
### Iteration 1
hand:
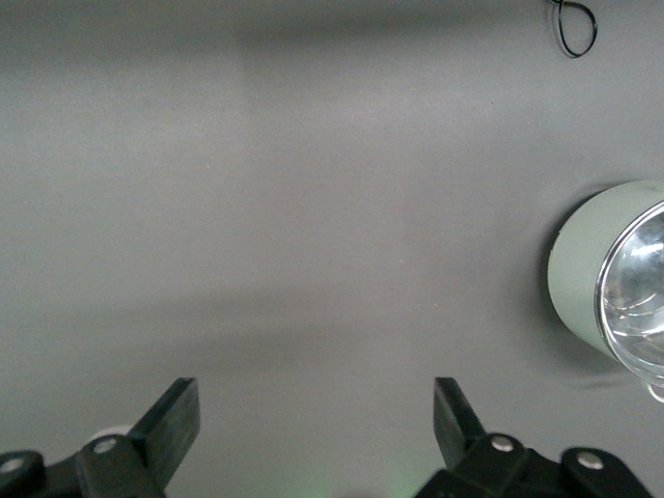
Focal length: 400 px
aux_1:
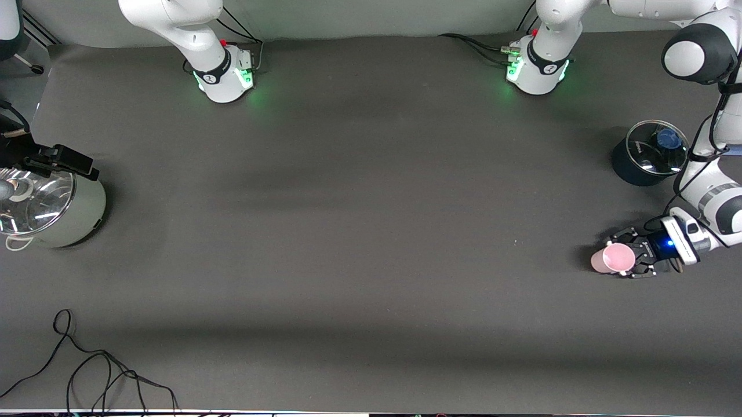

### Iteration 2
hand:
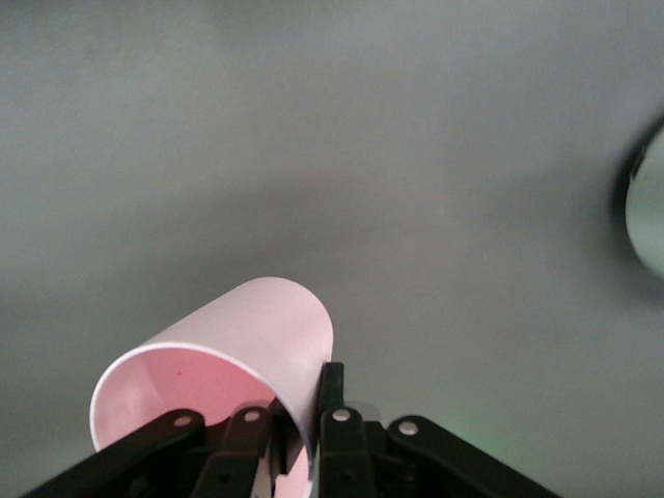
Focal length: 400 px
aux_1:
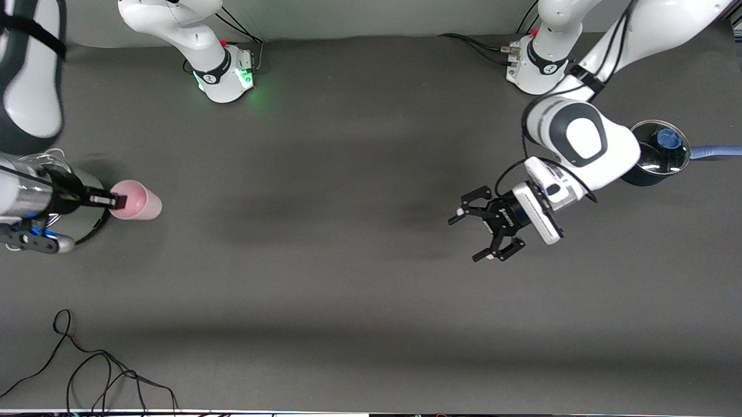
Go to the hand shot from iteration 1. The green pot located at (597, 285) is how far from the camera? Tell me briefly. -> Somewhere near 481 mm.
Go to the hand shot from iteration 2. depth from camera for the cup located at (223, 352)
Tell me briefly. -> Looks like 120 mm.
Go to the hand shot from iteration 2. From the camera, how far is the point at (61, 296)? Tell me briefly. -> Somewhere near 533 mm.
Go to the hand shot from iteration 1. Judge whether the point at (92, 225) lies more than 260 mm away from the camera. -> Yes.
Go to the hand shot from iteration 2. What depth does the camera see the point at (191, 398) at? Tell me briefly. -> Its depth is about 179 mm.
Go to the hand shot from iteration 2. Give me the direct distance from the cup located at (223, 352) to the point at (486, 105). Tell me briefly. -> 419 mm or so.
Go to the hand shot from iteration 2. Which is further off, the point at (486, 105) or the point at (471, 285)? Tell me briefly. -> Looks like the point at (471, 285).
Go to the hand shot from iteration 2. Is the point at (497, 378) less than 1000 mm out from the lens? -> Yes.
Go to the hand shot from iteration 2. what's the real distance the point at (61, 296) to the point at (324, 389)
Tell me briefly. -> About 536 mm apart.
